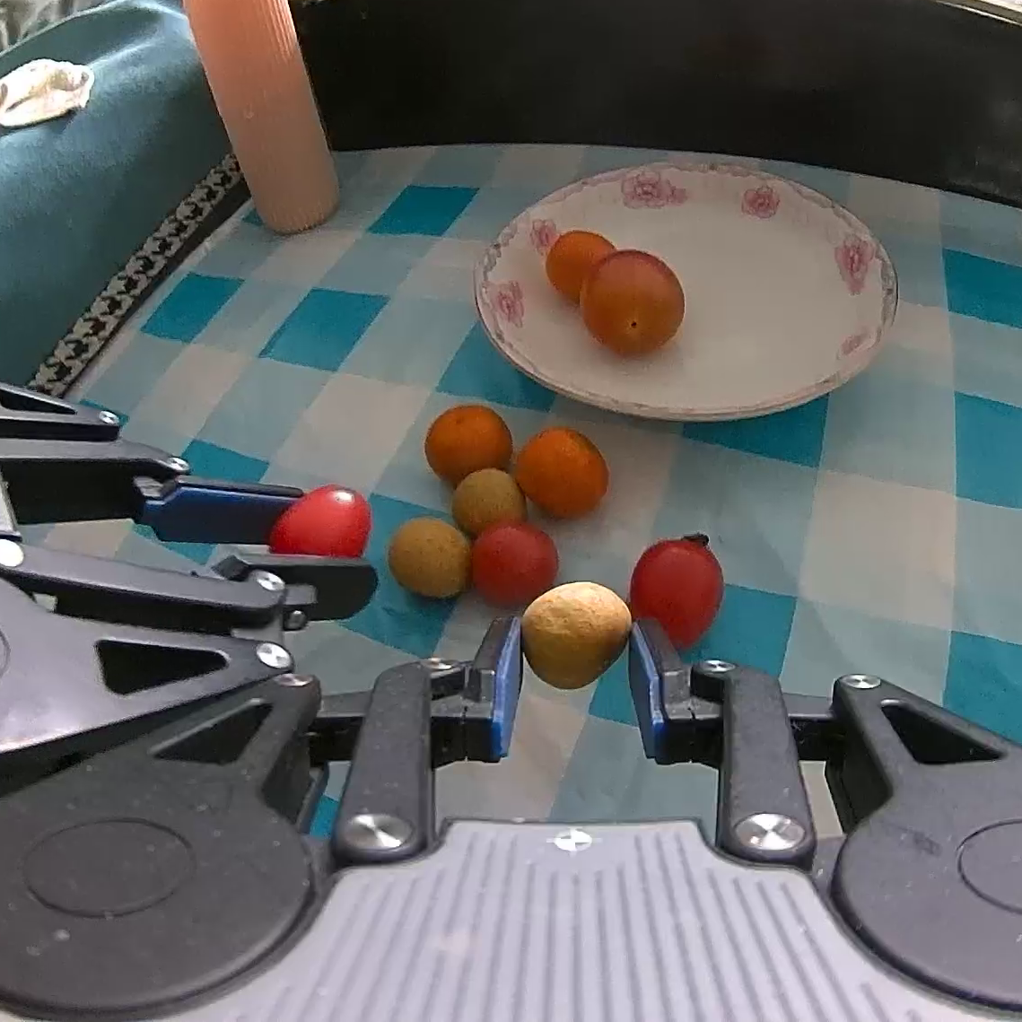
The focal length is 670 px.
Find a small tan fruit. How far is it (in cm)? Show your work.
Position in the image: (575, 626)
Opposite edges: (534, 671), (612, 592)
Apparent size = sqrt((612 - 534)**2 + (671 - 592)**2) = 111 px
True size ~ 2.4 cm
Distance = focal length * true size / apparent size = 670 * 2.4 / 111 = 14.5 cm
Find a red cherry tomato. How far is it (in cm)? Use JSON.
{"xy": [331, 521], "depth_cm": 18.0}
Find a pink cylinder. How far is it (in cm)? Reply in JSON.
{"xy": [236, 3], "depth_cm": 26.3}
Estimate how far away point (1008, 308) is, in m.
0.28
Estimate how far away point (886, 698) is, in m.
0.08
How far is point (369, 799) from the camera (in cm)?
6.3
